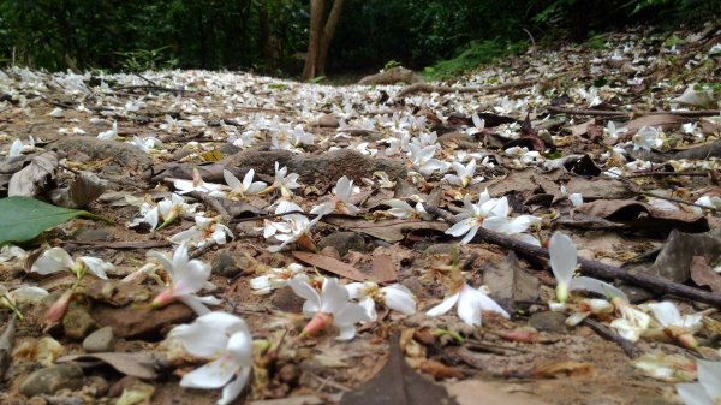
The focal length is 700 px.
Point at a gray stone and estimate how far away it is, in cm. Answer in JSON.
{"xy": [52, 380], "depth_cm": 33.7}
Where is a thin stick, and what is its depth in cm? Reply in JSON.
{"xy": [613, 338], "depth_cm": 37.2}
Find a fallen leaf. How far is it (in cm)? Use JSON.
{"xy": [119, 362], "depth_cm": 34.7}
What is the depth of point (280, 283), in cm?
42.5
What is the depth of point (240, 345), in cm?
32.4
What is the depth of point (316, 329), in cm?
36.7
